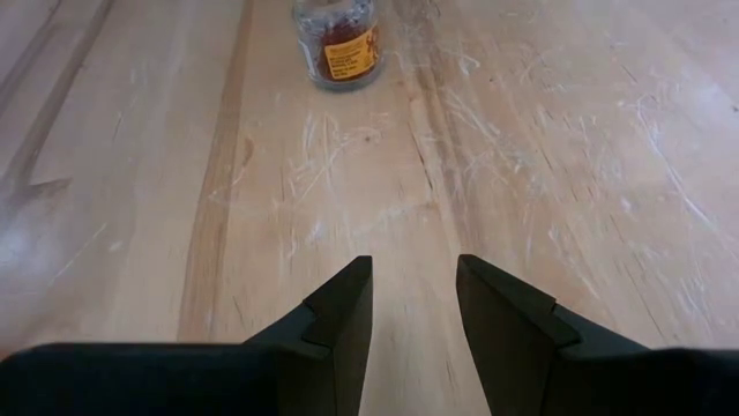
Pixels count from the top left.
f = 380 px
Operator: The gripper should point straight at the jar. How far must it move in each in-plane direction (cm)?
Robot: 2.7 cm left, 7.9 cm up
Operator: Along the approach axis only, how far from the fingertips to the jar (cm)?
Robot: 9.5 cm
